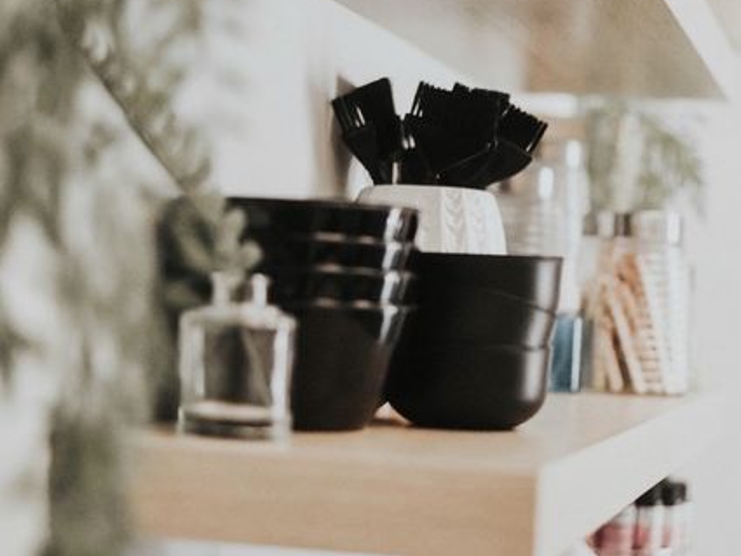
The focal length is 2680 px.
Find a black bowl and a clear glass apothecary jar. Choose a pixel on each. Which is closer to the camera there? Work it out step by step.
Black bowl: pixel (325, 218), depth ≈ 150.5 cm
Clear glass apothecary jar: pixel (640, 305), depth ≈ 230.2 cm
Compare the depths: 150.5 < 230.2
Closer: black bowl
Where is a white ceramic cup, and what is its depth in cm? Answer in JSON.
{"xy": [447, 216], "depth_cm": 179.9}
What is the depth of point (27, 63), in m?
1.31
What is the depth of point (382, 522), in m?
1.41
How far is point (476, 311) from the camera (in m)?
1.61
